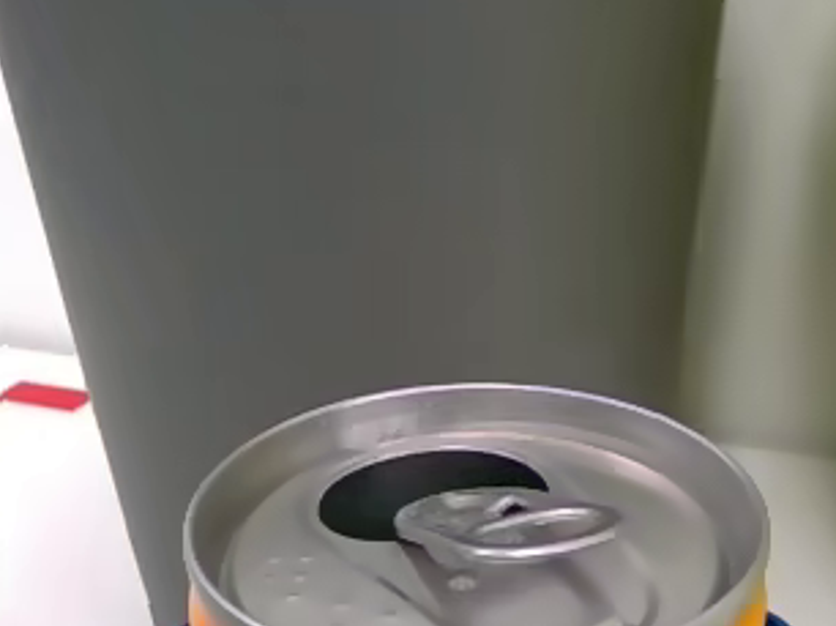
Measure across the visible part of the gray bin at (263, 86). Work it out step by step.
Physical size ≈ 16.7 cm
Edge pixels: (42, 208), (715, 20)
Size in the image = √((715 - 42)² + (208 - 20)²) = 699 px
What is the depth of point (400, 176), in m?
0.219
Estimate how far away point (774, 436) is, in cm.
41.5
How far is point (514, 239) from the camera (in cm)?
23.2
